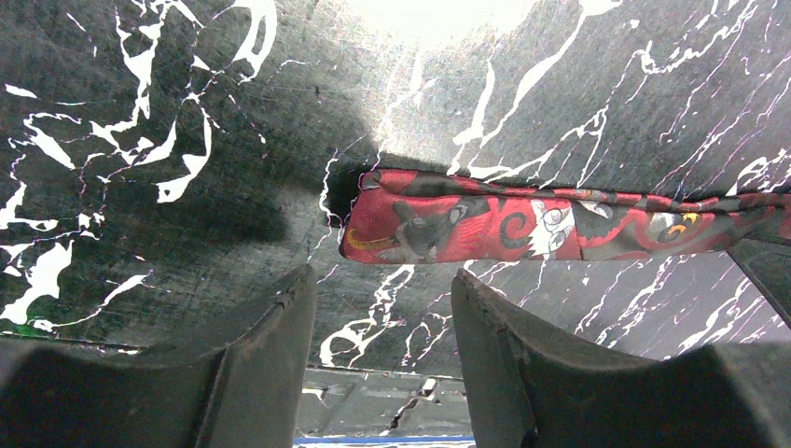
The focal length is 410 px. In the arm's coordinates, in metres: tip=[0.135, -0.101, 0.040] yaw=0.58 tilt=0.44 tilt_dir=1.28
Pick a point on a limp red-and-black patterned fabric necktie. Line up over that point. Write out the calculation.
Limp red-and-black patterned fabric necktie: at (429, 218)
Where the gripper would land: (370, 254)
Gap right in the picture ~ 0.025 m
Gap up in the picture ~ 0.012 m
Picture right, in the arm's axes = (cos(yaw), sin(yaw)) = (cos(0.58), sin(0.58)) = (0.836, 0.548)
Picture up, in the arm's axes = (-sin(yaw), cos(yaw)) = (-0.548, 0.836)
Move = gap right * picture right + gap up * picture up = 0.025 * (0.836, 0.548) + 0.012 * (-0.548, 0.836) = (0.014, 0.024) m
New position = tip + move = (0.135, -0.101) + (0.014, 0.024) = (0.149, -0.077) m
Length of the move = sqrt(0.014**2 + 0.024**2) = 0.028 m
Lined up already (within 0.02 m)? 0.028 >= 0.02, so no
